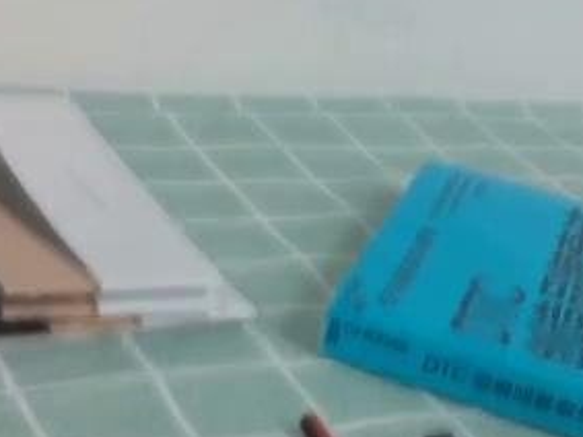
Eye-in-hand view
**Question:** Depth to the surface at column 390, row 382, please.
**Answer:** 0.408 meters

**Question:** between the surface at column 264, row 182 and the surface at column 392, row 291 which is further from camera
**Answer:** the surface at column 264, row 182

**Question:** Let me know the depth of the surface at column 415, row 23.
**Answer:** 0.661 meters

**Question:** distance from camera to the surface at column 112, row 176?
**Answer:** 0.500 meters

**Question:** Is it more than 0.7 meters from the camera to the surface at column 536, row 299? Answer yes or no.
**Answer:** no

**Question:** How far apart, point to point, are the surface at column 112, row 176 and the surface at column 264, row 182?
**Answer:** 0.075 meters

**Question:** How far is the surface at column 3, row 400 from me, looking through this camera?
**Answer:** 0.366 meters

